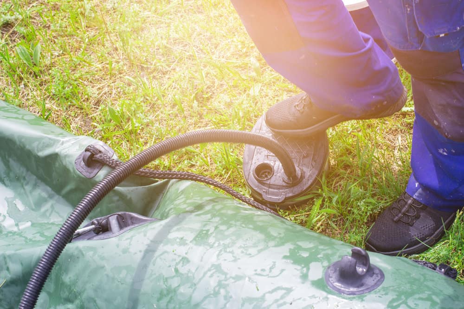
Question: What's the range from the camera to the shoe sole at (338, 120)?
Answer: 1.25 meters

Question: What's the range from the camera to the black sneaker at (314, 116)?
Answer: 1.25 meters

Question: What's the range from the camera to the foot pump at (273, 173)?
Answer: 1.27 meters

Question: dist the black sneaker at (314, 116) to the foot pump at (273, 173)?
Answer: 0.14 meters

